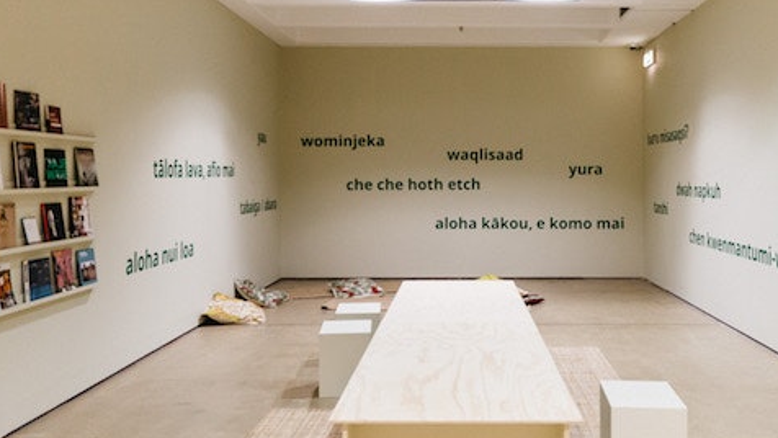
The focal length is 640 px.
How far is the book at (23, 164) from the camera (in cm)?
354.1
